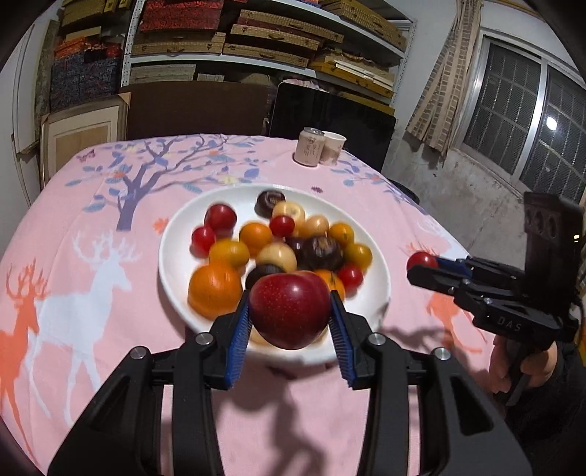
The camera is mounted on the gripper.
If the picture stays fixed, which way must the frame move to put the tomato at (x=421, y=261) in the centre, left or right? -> right
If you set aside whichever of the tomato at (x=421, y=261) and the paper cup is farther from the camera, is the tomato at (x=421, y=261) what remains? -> yes
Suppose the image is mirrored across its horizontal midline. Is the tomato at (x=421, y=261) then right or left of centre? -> right
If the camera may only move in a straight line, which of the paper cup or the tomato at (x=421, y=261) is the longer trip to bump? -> the paper cup
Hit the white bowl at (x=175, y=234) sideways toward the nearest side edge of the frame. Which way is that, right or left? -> left
